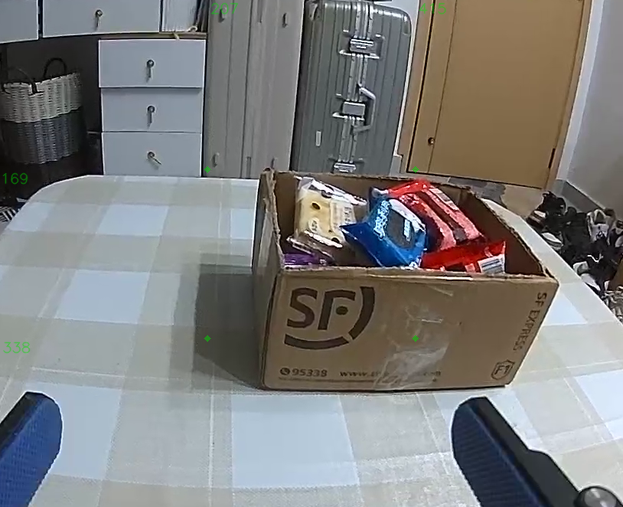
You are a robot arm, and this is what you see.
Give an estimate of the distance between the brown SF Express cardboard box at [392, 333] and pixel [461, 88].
Approximately 2.360 m.
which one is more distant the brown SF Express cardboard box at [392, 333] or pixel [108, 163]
Pixel [108, 163].
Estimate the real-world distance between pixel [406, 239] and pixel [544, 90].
Approximately 2.639 m.
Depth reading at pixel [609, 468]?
Approximately 0.299 m.
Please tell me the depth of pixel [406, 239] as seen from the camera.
Approximately 0.351 m.
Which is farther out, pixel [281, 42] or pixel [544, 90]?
Pixel [544, 90].
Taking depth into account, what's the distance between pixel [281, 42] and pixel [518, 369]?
Approximately 1.465 m.
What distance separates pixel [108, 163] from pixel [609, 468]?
Approximately 1.829 m.
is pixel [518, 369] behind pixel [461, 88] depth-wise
No.
